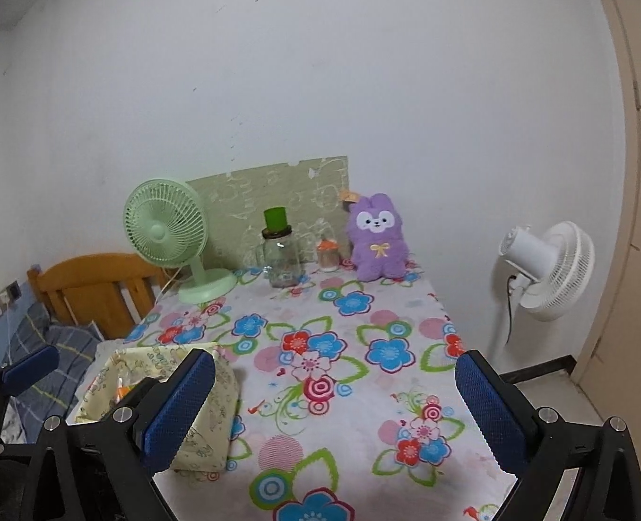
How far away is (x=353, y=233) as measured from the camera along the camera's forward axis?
70.7 cm

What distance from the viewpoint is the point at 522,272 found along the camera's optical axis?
645 mm

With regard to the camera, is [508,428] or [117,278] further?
[117,278]

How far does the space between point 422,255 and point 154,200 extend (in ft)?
2.342

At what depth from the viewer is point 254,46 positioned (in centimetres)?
60.0

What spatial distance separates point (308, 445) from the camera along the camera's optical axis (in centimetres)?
31.1

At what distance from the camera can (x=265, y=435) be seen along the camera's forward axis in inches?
13.03

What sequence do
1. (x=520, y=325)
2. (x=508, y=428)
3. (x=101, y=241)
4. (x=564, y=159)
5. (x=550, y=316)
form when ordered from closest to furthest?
(x=508, y=428), (x=550, y=316), (x=564, y=159), (x=101, y=241), (x=520, y=325)

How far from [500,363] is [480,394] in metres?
1.213

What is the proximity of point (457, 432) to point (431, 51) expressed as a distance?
831 mm

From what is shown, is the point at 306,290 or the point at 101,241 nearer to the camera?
the point at 306,290

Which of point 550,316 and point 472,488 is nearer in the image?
point 472,488

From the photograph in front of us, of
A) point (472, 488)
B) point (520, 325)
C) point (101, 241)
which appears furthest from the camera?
point (520, 325)

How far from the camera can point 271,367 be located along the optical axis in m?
0.456

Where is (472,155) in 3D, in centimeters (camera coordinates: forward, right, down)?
(69.0, 41.7, -29.5)

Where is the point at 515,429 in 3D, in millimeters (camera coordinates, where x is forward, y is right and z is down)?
(58, 54, 47)

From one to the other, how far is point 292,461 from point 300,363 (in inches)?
7.19

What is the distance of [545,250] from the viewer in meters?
0.592

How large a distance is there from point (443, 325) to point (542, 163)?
64.9 centimetres

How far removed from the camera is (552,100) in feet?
1.913

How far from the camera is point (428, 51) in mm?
583

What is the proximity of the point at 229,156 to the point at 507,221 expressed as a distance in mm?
832

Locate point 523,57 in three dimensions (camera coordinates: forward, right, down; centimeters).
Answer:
(54.3, 58.5, -61.1)
